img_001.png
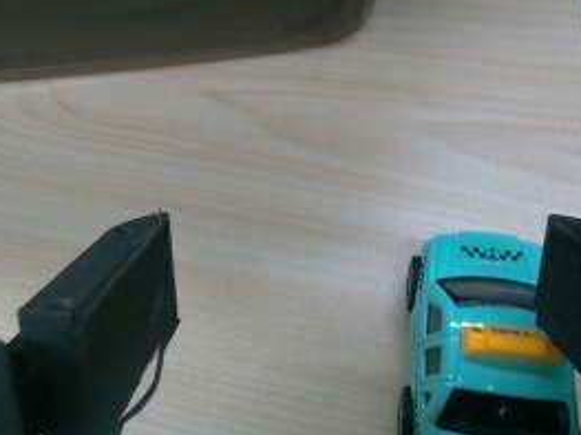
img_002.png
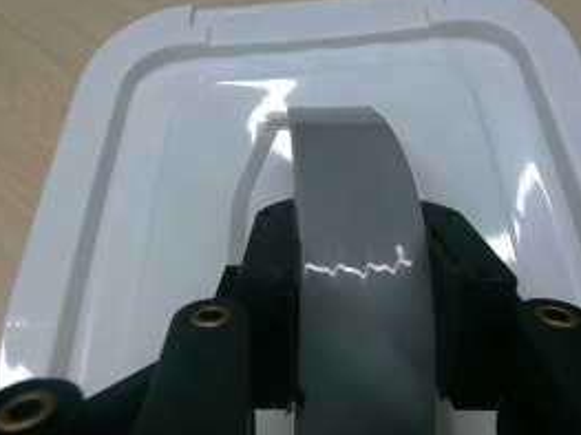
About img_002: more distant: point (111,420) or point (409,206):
Point (409,206).
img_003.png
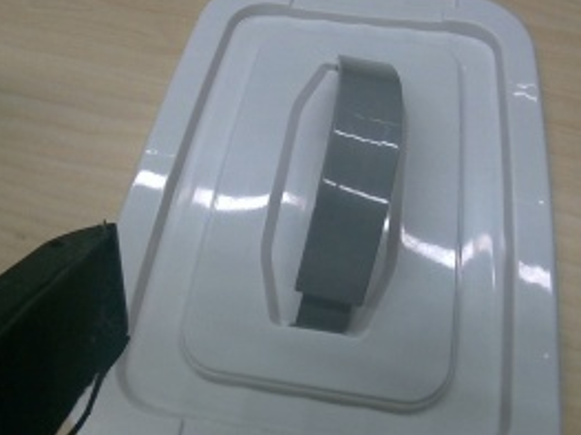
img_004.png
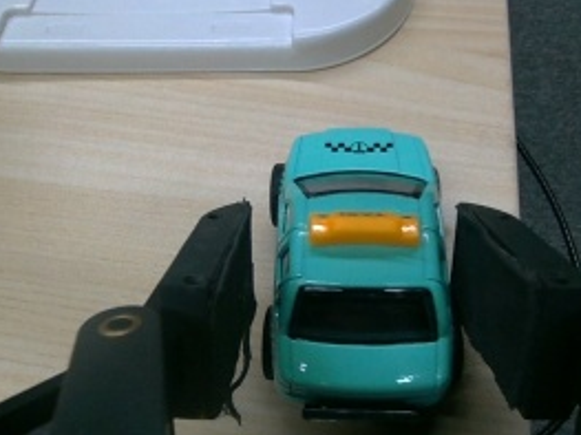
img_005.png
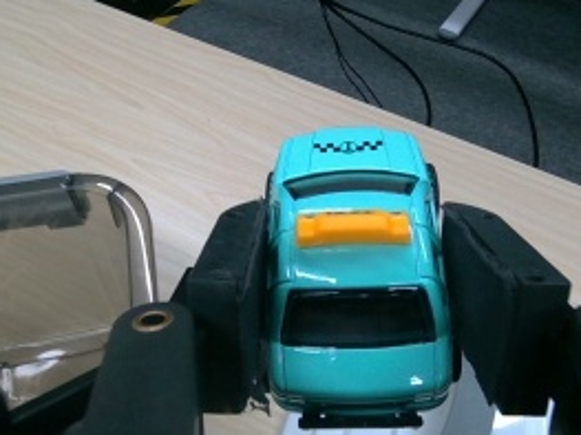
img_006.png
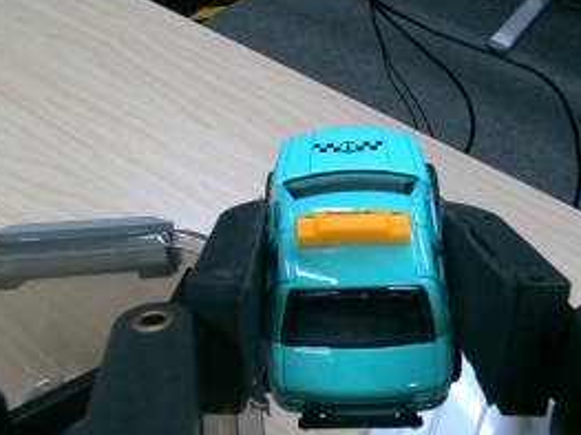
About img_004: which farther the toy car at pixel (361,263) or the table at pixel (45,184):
The table.
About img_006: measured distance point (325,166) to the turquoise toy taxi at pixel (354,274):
25 mm.
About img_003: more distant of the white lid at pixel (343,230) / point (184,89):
Point (184,89).
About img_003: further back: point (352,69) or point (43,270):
Point (352,69).
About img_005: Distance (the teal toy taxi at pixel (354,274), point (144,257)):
143 mm.
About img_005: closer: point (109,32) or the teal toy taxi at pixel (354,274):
The teal toy taxi at pixel (354,274).
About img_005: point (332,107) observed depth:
459 mm.
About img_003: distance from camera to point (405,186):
199 mm.
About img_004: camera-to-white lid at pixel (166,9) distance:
154 mm.
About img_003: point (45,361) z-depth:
67 mm.
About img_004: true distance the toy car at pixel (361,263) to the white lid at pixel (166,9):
115 mm.
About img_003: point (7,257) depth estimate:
204 mm.
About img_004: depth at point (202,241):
82 mm.
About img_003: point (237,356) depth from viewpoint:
168 mm.
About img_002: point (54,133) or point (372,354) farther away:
Point (54,133).
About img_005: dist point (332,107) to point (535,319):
409 mm.
